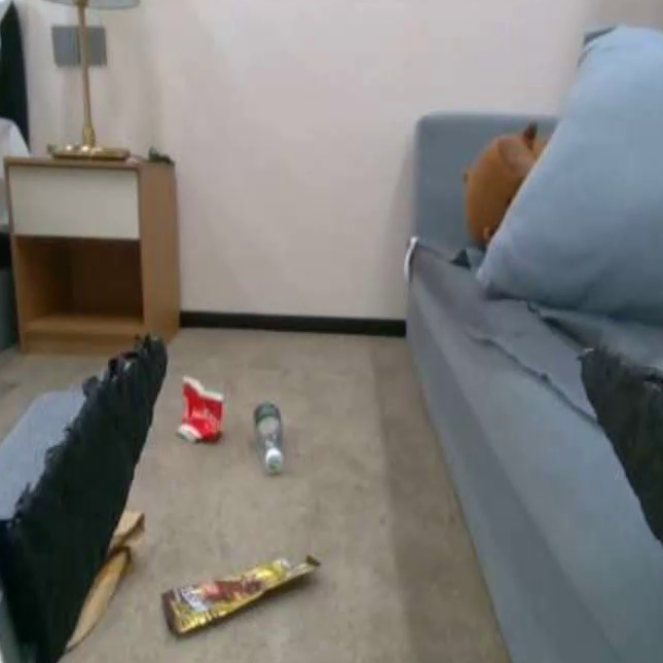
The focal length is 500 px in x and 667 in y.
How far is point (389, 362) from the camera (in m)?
1.595
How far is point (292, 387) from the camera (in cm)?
137.8
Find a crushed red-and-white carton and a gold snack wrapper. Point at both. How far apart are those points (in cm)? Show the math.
Crushed red-and-white carton: at (205, 404), depth ≈ 108.6 cm
Gold snack wrapper: at (194, 606), depth ≈ 66.5 cm
Offset in the image plane ≈ 19.6 cm
Depth offset = 108.6 − 66.5 = 42.1 cm
Straight-line distance = √(offset in the image plane² + depth offset²) = √(19.6² + 42.1²) = 46.4 cm
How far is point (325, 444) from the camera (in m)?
1.108
